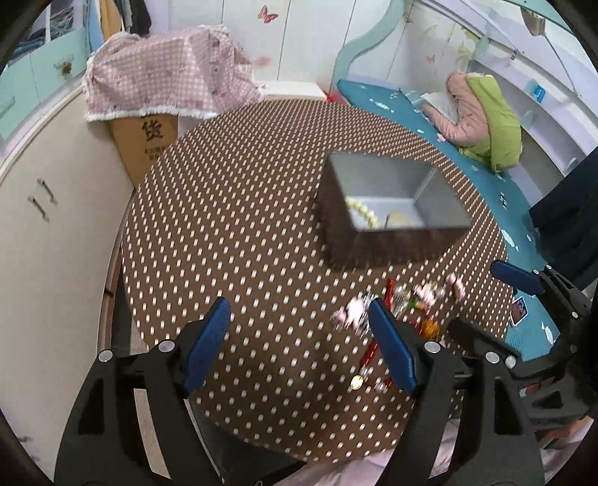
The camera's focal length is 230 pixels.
**Question:** How far off is the surface at <282, 359> from whoever took this picture? (in mm)
**Answer:** approximately 165 mm

**Question:** Work out which of the surface at <227, 195> and the surface at <265, 69> is closer to the camera.
**Answer:** the surface at <227, 195>

**Question:** Roughly how much farther back than the surface at <265, 193> is the surface at <311, 67>? (in mm)
**Answer:** approximately 969 mm

**Question:** Is the surface at <410, 150> nearer the camera than the surface at <256, 58>, or is it the reverse?
**Answer:** the surface at <410, 150>

